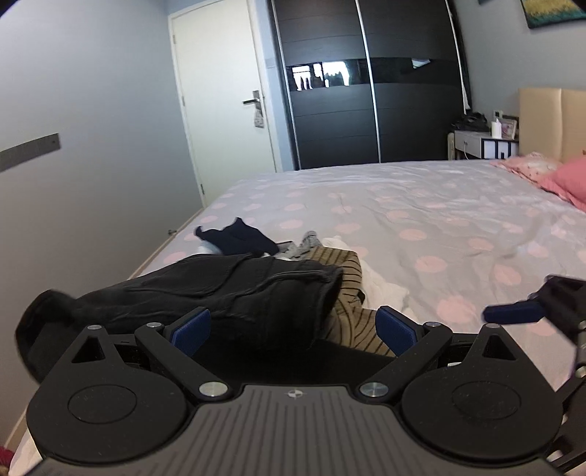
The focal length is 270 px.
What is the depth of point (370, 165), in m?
1.421
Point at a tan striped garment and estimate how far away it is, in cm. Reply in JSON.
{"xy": [348, 326], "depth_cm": 31.4}
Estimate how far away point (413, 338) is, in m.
0.099
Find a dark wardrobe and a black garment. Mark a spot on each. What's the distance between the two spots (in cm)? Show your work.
Dark wardrobe: pixel (373, 71), depth ≈ 197.2 cm
Black garment: pixel (238, 238), depth ≈ 41.4 cm
Difference in the image plane ≈ 167.6 cm
Depth difference = 197.2 - 41.4 = 155.8 cm
Total distance = √(difference in the image plane² + depth difference²) = √(167.6² + 155.8²) = 228.8 cm
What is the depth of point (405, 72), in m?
1.925
